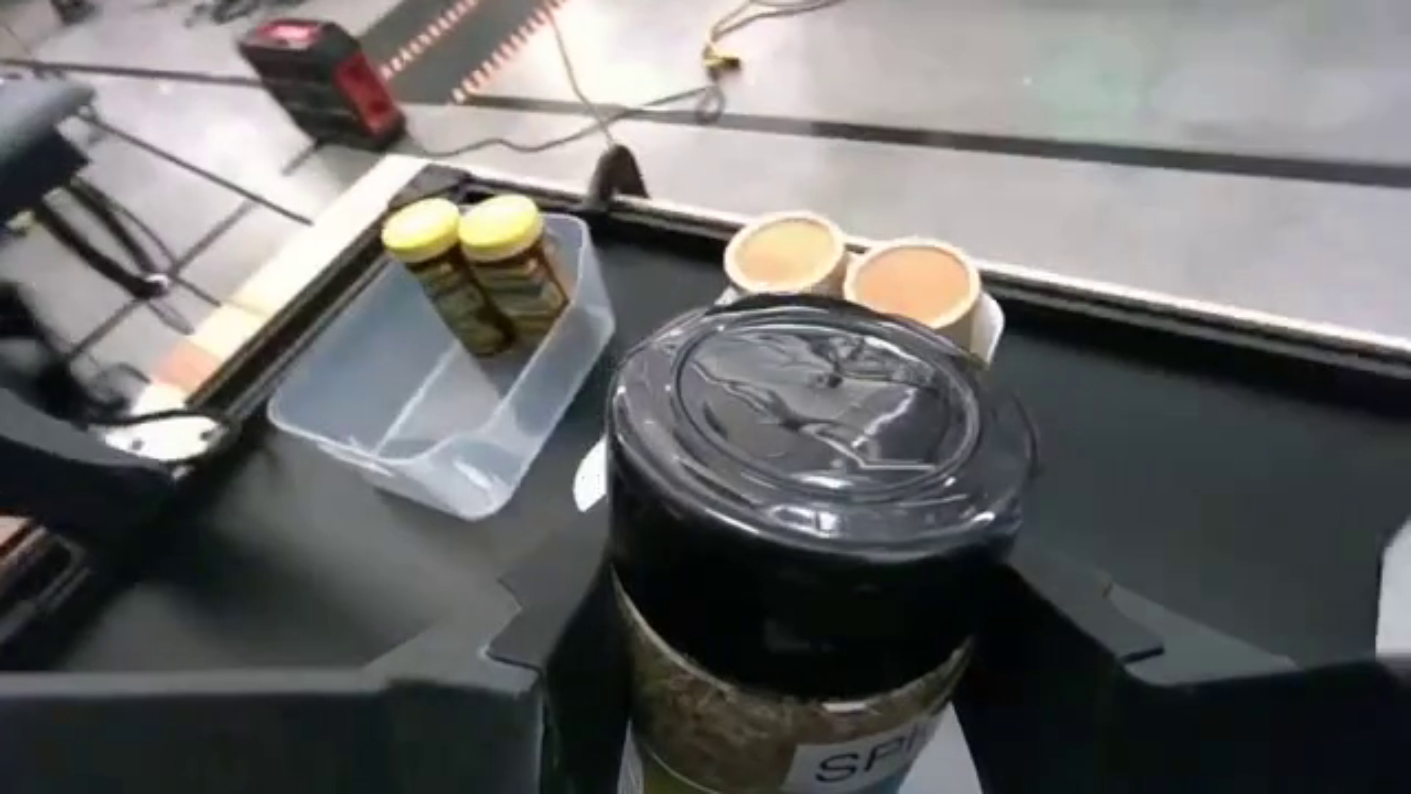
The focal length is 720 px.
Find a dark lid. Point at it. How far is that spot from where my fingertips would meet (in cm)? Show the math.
Where the fingertips would meet: at (784, 523), depth: about 10.9 cm
Dark lid: at (821, 428), depth: about 7.9 cm
Ahead = object depth - fingertip depth = 7.9 - 10.9 = -3.0 cm
Right of the fingertips: about 0.1 cm
Down from the fingertips: about -1.5 cm
Total distance = sqrt(ahead^2 + right^2 + down^2) = sqrt((-3.0)^2 + 0.1^2 + (-1.5)^2) = 3.4 cm
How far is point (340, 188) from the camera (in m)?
2.512
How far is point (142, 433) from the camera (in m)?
0.545
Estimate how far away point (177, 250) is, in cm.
251.5
